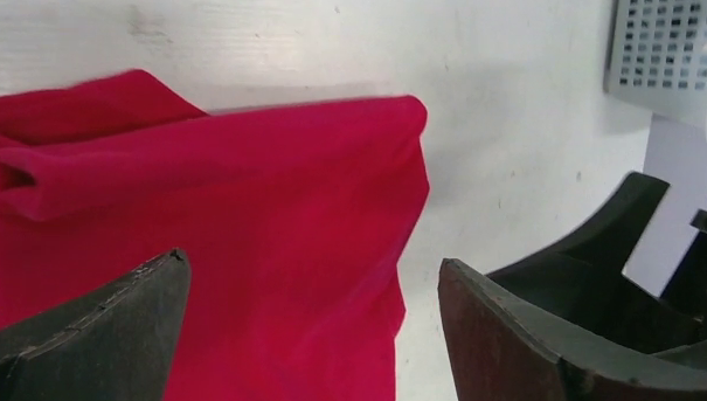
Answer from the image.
Checking: how far is the spot at pixel (22, 163) from my camera right now? 168 millimetres
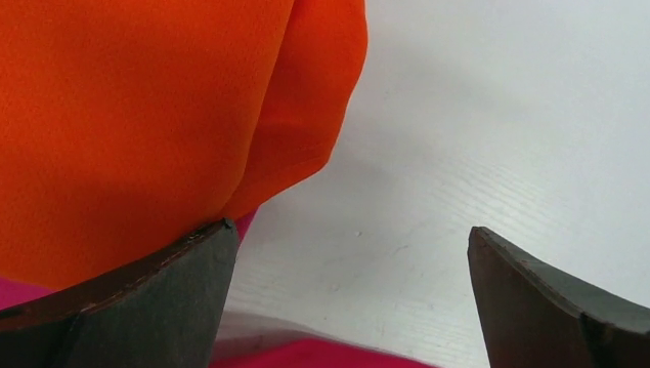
Checking: how far is the spot at pixel (434, 268) from my camera right now? 229 millimetres
